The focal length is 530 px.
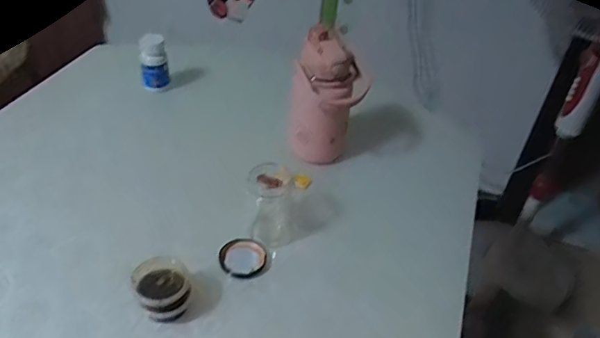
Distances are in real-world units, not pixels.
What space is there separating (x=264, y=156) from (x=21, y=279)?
44.8 centimetres

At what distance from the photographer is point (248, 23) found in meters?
1.86

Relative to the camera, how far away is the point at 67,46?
1974 millimetres

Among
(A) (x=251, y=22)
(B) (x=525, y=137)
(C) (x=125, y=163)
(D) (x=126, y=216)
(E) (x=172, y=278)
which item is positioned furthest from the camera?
(A) (x=251, y=22)

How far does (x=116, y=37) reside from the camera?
6.566 feet

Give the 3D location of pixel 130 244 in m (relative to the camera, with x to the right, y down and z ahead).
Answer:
(-0.243, 0.108, 0.756)

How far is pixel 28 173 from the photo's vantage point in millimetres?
840

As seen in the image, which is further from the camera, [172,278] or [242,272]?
[242,272]

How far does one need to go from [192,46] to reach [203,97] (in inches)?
39.46

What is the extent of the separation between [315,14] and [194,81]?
80.2cm

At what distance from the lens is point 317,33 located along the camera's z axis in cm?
82.4

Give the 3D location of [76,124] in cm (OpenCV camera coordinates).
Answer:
(-39.6, -7.9, 93.4)

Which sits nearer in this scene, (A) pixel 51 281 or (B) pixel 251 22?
(A) pixel 51 281

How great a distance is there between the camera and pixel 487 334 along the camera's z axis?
1167 millimetres

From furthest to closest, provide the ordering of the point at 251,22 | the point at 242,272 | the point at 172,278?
the point at 251,22 → the point at 242,272 → the point at 172,278

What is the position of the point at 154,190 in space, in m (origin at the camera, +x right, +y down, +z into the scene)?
(-0.233, 0.034, 0.845)

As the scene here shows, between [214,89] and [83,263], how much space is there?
1.405 ft

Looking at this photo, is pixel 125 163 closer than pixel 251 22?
Yes

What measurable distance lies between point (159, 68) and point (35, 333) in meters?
0.53

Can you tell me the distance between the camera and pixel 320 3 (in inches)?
66.82

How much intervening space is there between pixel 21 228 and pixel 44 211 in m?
0.04

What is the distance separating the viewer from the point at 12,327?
626mm

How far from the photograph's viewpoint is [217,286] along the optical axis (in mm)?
702
